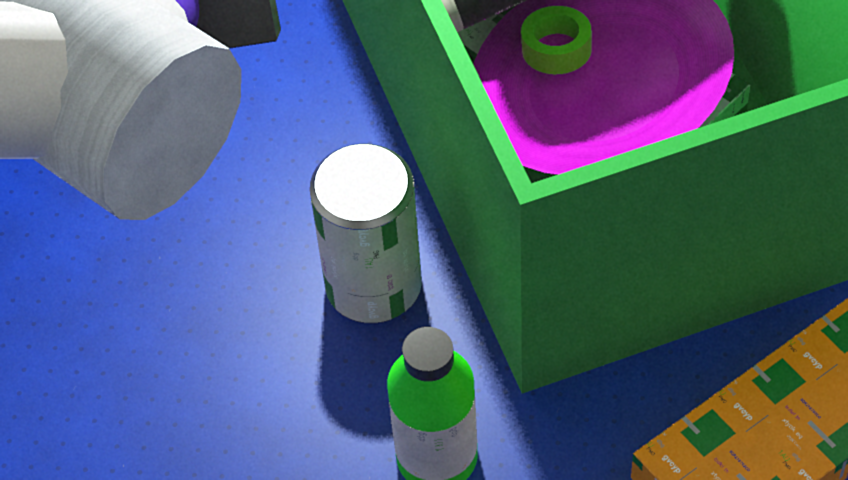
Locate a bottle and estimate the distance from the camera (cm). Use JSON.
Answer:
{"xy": [433, 409], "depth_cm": 122.9}

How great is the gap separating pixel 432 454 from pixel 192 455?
0.168 meters

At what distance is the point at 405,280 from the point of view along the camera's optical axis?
135.2 cm

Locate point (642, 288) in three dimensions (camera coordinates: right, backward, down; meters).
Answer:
(0.137, -1.293, 0.030)

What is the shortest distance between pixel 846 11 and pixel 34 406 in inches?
22.94

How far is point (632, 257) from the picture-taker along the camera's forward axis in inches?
49.49

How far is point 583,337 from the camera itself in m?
1.316

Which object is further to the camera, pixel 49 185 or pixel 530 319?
pixel 49 185

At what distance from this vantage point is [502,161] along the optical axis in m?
1.181

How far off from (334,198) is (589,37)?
241 mm

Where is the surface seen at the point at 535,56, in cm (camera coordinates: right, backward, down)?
(7.7, -141.9, -12.7)

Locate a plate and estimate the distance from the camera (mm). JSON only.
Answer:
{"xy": [619, 85], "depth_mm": 1414}

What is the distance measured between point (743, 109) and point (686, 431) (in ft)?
0.904

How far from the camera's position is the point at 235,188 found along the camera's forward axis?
144.8 cm

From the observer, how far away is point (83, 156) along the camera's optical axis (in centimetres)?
85.5

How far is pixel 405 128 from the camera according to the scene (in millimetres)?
1452

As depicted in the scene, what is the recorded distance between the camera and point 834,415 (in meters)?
1.289

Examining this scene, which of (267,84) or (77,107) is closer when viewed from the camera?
(77,107)

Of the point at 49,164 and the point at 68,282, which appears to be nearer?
the point at 49,164
